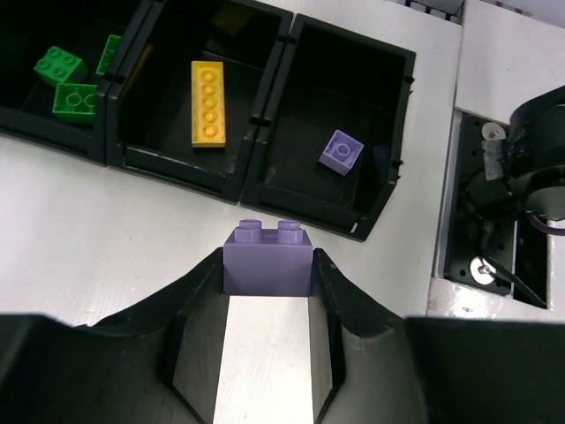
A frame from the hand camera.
How wide does the lilac brick seen at (267, 262) measure, in cm? Just the number.
3.1
What is the longest measurement of the black tray seen at (342, 79), in cm? Just the number.
17.8
Width of the yellow brick seen at (208, 109) please. Use cm. Just the number.
3.1
